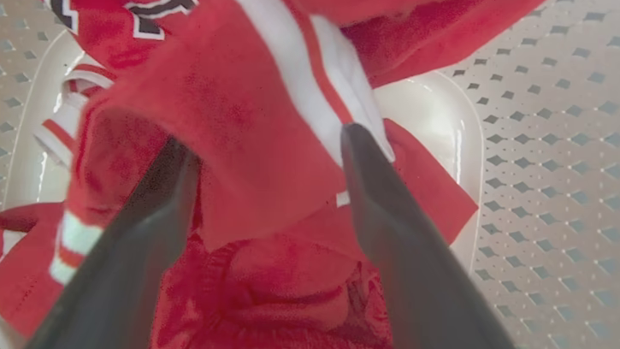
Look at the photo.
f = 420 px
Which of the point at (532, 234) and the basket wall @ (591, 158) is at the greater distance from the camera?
the point at (532, 234)
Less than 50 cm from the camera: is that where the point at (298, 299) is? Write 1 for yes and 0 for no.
1
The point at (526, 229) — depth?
It's about 23.1 cm away.
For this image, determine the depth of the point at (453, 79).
I'd say 23.9 cm.
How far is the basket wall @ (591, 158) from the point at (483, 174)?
approx 6.3 cm
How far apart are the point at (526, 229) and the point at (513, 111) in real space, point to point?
approx 6.2 cm
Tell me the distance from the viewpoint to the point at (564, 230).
Somewhere near 21.0 cm.
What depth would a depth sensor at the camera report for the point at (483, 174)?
The depth is 25.2 cm.
